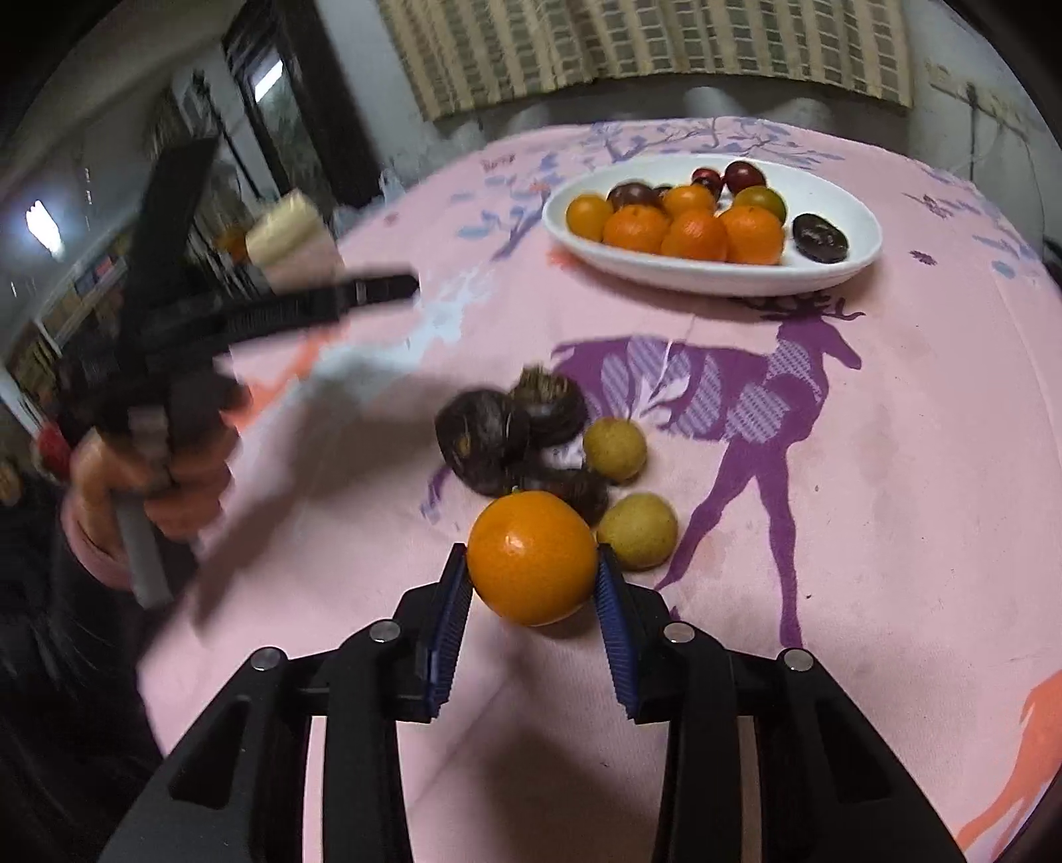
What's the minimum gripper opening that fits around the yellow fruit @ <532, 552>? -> 4 centimetres.
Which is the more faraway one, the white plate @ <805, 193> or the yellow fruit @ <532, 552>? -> The white plate.
